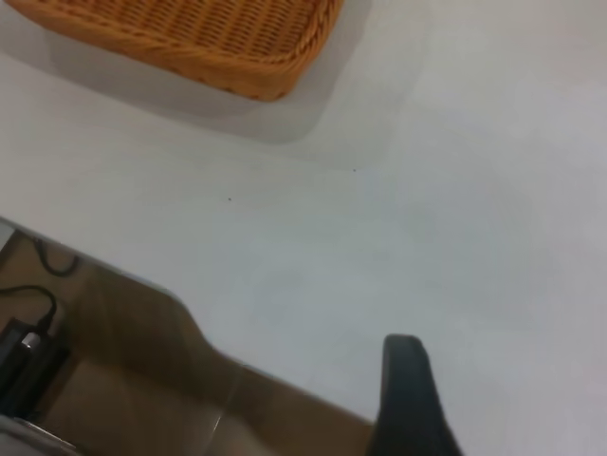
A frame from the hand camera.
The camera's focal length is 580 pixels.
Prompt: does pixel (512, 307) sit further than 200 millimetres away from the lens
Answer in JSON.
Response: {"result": true}

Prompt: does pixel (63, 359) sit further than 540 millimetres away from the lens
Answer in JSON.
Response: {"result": true}

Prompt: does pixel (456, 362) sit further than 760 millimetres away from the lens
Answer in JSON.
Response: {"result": false}

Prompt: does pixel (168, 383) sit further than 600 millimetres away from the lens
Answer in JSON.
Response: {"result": true}

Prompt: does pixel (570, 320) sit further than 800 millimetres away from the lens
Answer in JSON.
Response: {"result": false}

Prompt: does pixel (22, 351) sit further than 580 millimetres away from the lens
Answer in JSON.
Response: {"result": true}

